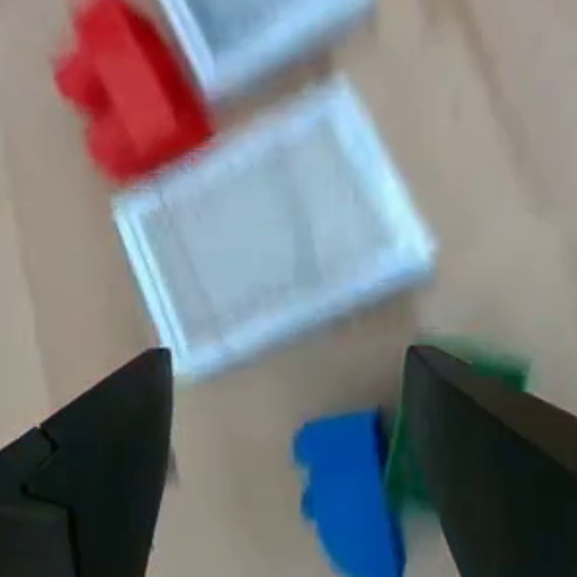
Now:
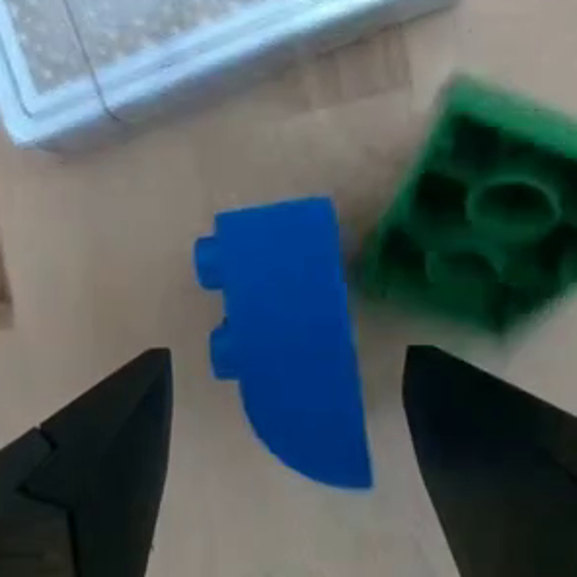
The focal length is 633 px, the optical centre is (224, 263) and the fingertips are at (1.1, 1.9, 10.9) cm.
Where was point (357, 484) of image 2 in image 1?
out of view
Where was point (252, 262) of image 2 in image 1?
[328, 451]
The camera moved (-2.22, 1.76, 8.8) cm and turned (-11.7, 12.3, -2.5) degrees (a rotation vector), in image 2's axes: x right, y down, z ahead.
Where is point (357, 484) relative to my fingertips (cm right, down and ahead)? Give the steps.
Same point in image 1: out of view, so can't triangulate
Depth by eye: about 10.2 cm
Right of the camera = (x - centre x) * depth / focal length = (357 - 224) * 10.2 / 633 = 2.1 cm
Down from the camera = (y - centre y) * depth / focal length = (484 - 263) * 10.2 / 633 = 3.6 cm
Offset = (right, down, depth) - fingertips = (2.1, 3.6, 10.2) - (1.1, 1.9, 10.9) = (1.0, 1.7, -0.7) cm
Is that point where the fingertips would close? maybe
